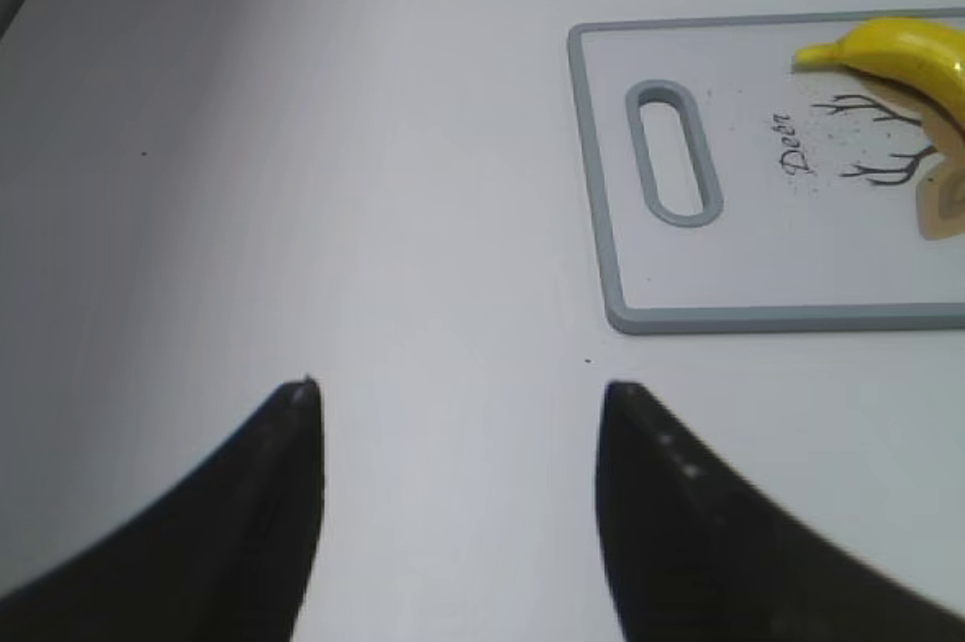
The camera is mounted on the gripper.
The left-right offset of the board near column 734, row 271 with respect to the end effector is fourteen centimetres to the right.
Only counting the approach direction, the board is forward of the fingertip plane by twenty-seven centimetres.
